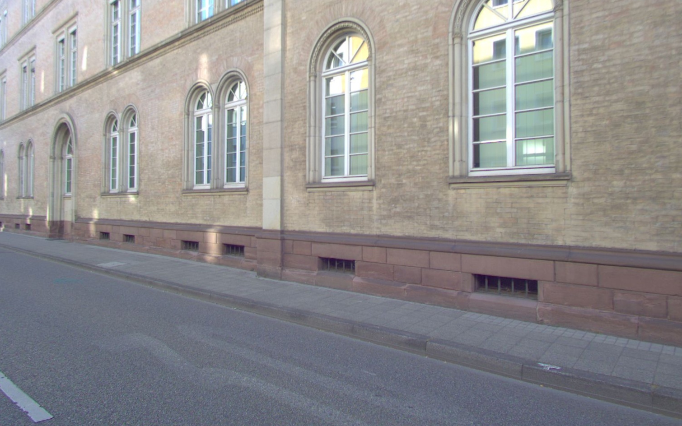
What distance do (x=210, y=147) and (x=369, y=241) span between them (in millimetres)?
6297

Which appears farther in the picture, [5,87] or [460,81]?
[5,87]

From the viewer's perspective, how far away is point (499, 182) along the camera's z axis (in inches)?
243

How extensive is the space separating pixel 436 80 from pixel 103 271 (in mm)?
8469

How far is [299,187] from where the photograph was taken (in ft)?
27.9

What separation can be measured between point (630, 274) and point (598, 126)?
1.66 metres

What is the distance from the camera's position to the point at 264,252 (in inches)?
351

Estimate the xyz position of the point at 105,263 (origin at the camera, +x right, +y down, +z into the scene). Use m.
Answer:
(-6.13, 1.27, 11.36)

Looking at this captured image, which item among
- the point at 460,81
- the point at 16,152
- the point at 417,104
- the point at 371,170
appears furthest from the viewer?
the point at 16,152

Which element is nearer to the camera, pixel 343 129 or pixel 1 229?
pixel 343 129

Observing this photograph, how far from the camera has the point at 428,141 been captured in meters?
6.79

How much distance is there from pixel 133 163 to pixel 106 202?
1972mm

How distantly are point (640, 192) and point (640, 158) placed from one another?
0.37 m

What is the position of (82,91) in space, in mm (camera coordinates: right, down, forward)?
(-9823, -4488, 16215)

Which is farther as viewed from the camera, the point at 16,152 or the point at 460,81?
the point at 16,152

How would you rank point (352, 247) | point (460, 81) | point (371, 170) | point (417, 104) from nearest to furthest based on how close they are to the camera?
1. point (460, 81)
2. point (417, 104)
3. point (352, 247)
4. point (371, 170)

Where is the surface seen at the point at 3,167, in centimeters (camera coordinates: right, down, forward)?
(-1867, -243, 2349)

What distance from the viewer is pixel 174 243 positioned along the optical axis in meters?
11.9

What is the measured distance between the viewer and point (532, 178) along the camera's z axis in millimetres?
5890

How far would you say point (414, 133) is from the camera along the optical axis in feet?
22.9

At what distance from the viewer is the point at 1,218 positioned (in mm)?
23557

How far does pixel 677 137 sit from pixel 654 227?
95 cm

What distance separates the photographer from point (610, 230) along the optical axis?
17.7 feet
